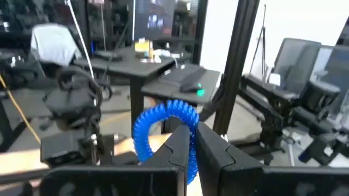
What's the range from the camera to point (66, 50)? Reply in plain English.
From where the picture was taken, point (66, 50) is about 247 centimeters away.
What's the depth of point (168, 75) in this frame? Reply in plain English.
Point (168, 75) appears at a camera distance of 106 centimeters.
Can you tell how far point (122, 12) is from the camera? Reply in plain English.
From the viewpoint of this photo, point (122, 12) is 305 centimeters away.
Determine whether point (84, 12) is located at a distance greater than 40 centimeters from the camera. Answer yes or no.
yes
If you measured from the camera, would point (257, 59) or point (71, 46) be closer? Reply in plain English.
When point (257, 59) and point (71, 46) are compared by distance to the camera, the closer is point (71, 46).
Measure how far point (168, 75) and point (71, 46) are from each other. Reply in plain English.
The distance from point (168, 75) to point (71, 46) is 216 centimeters.
